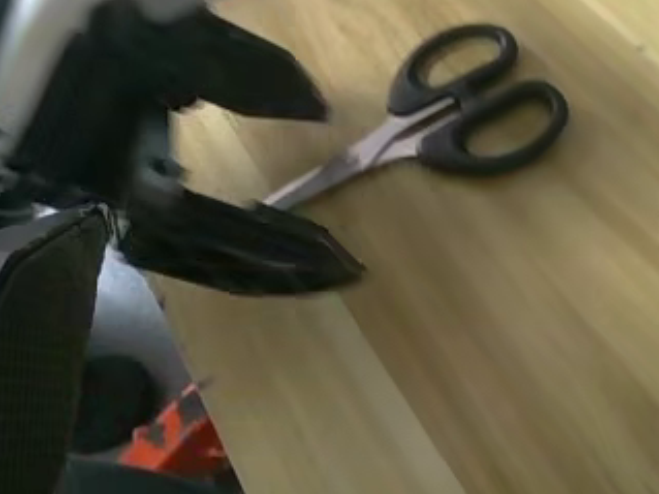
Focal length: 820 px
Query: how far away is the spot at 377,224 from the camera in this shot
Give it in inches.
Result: Its depth is about 11.5 inches.
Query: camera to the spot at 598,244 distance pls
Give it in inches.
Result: Roughly 10.6 inches from the viewpoint.
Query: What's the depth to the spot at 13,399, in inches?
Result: Approximately 3.0 inches.
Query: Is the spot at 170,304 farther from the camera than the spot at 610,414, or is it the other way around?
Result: Looks like the spot at 170,304.
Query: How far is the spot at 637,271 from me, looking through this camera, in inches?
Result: It's 10.3 inches away.
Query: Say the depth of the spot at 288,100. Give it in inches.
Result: Roughly 10.8 inches from the viewpoint.
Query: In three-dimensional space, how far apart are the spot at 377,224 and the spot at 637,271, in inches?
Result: Best guess: 3.4 inches.
